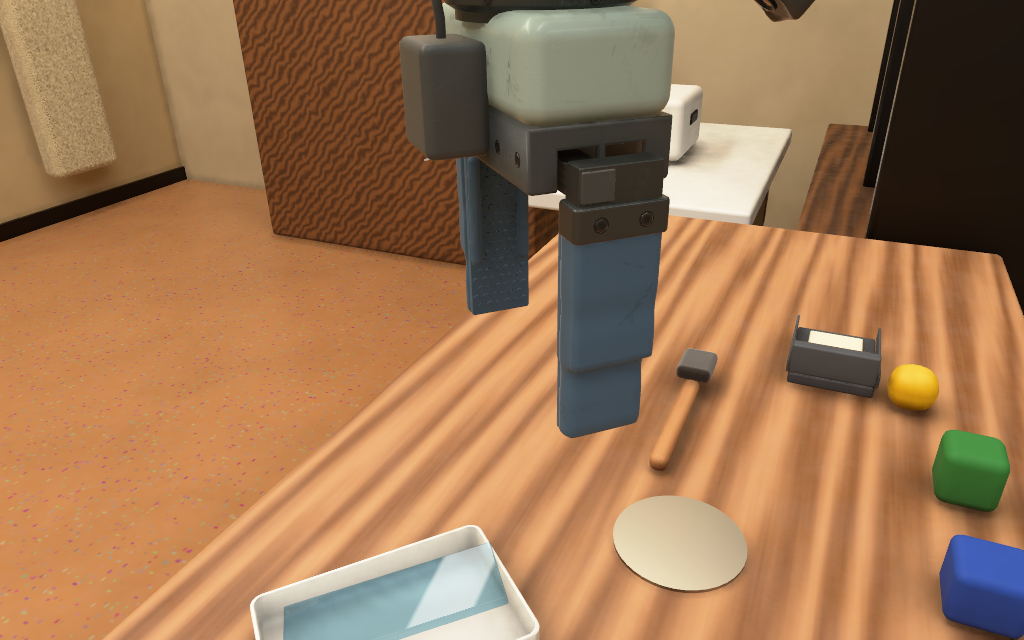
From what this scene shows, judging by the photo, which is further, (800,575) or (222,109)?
(222,109)

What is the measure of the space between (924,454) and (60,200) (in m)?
4.224

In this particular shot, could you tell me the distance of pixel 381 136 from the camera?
3.076 metres

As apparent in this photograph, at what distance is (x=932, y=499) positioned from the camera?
0.655 m

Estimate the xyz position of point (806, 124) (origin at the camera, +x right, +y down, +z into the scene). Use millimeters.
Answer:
(1182, -785, 2929)

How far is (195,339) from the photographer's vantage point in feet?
8.592

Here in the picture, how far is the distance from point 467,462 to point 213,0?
3.961 metres

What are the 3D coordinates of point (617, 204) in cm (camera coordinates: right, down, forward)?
(3.1, -3.4, 21.2)

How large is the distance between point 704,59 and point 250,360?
2124 mm

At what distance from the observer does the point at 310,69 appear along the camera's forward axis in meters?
3.083

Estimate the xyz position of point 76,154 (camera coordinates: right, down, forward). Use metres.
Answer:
(-2.175, -0.826, 3.644)

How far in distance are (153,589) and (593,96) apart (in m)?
1.720

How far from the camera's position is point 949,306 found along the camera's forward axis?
1.002 meters

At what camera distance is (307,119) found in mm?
3199

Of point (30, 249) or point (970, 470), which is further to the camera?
point (30, 249)

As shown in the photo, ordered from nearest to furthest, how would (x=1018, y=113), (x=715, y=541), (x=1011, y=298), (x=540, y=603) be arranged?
(x=540, y=603) → (x=715, y=541) → (x=1011, y=298) → (x=1018, y=113)

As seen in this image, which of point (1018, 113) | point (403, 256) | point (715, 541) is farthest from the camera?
point (403, 256)

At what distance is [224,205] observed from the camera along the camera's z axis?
4.021 meters

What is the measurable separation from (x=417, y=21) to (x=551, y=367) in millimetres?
2298

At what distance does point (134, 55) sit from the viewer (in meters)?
4.060

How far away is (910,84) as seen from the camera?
1.160m

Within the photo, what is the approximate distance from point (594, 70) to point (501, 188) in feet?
0.370

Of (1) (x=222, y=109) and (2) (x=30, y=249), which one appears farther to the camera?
(1) (x=222, y=109)
